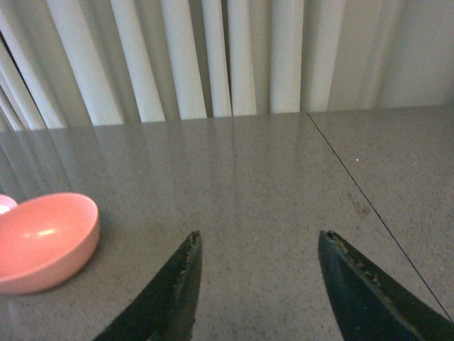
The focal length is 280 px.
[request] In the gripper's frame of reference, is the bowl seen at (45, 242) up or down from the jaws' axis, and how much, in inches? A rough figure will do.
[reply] Down 8 in.
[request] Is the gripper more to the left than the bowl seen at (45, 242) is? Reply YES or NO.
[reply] NO
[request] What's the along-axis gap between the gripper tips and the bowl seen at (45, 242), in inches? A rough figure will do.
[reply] Roughly 8 in.
